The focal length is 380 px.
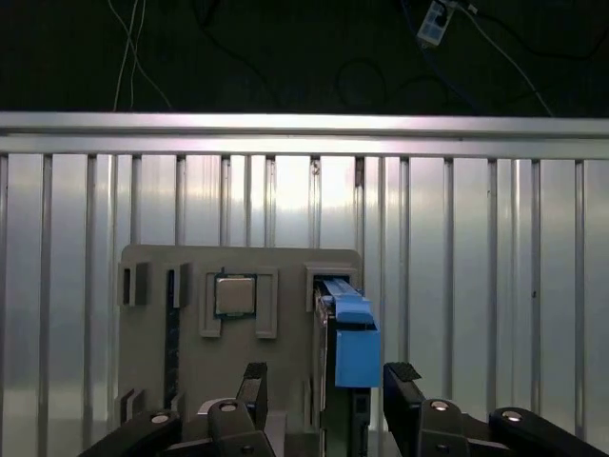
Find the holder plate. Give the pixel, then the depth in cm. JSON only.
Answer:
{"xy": [162, 352], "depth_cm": 32.4}

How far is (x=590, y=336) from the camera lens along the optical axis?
33.8 centimetres

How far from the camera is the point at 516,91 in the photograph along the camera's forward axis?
119.6cm

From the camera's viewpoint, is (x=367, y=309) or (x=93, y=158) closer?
(x=367, y=309)

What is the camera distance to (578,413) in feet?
1.106

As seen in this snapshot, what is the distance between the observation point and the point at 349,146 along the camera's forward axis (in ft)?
1.113

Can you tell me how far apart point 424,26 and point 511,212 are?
1071 mm

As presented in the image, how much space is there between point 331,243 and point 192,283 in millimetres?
125

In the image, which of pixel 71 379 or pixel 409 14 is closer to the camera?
pixel 71 379

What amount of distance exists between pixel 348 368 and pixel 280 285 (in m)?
0.157

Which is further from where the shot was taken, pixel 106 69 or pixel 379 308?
pixel 106 69

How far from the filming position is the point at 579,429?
1.103ft

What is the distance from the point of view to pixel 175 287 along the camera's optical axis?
0.304 m

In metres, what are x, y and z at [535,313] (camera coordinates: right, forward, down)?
(0.211, 0.339, 0.073)

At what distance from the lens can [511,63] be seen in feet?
3.922

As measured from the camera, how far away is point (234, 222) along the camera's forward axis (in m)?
0.337

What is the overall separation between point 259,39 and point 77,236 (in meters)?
1.046

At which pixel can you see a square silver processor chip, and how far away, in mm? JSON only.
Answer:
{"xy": [235, 296], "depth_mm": 316}

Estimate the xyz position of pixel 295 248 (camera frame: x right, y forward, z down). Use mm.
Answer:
(-6, 336, 13)

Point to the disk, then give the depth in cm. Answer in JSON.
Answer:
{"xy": [347, 339], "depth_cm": 17.5}
